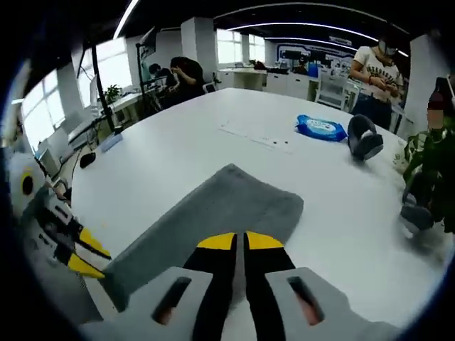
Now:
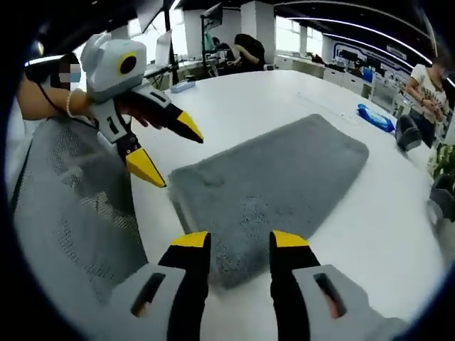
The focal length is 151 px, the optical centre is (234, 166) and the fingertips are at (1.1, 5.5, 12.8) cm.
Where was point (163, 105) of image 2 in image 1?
[66, 222]
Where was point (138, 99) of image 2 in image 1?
[49, 215]
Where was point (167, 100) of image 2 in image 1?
[68, 215]
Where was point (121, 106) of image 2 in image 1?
[43, 222]
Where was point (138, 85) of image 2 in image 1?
[47, 195]
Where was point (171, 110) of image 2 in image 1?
[74, 225]
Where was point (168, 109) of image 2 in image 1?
[71, 224]
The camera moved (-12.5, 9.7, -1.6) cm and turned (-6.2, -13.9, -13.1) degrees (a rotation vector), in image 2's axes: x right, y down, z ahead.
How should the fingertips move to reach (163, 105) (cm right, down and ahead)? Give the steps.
Same point in image 1: (66, 222)
Lens distortion: too large to triangulate
Depth by eye ≈ 17.0 cm
Right of the camera ≈ -9.3 cm
Down from the camera ≈ -7.9 cm
Offset = (right, down, depth) - fingertips = (-9.3, -7.9, 17.0) - (1.1, 5.5, 12.8) = (-10.4, -13.4, 4.2) cm
Between the fingers? no
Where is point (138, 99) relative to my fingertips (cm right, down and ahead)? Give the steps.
Same point in image 1: (49, 215)
Lens distortion: too large to triangulate
Depth by eye ≈ 15.2 cm
Right of the camera ≈ -12.4 cm
Down from the camera ≈ -8.6 cm
Offset = (right, down, depth) - fingertips = (-12.4, -8.6, 15.2) - (1.1, 5.5, 12.8) = (-13.5, -14.1, 2.4) cm
Between the fingers? no
